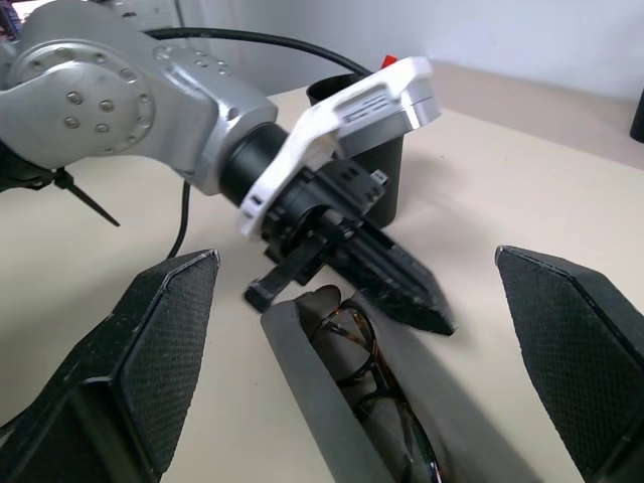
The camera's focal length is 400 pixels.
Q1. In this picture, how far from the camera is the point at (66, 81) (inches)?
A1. 6.5 in.

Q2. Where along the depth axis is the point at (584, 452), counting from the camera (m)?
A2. 0.068 m.

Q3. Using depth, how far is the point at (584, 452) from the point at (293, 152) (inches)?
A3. 5.6 in.

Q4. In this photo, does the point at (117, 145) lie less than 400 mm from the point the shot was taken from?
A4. Yes.

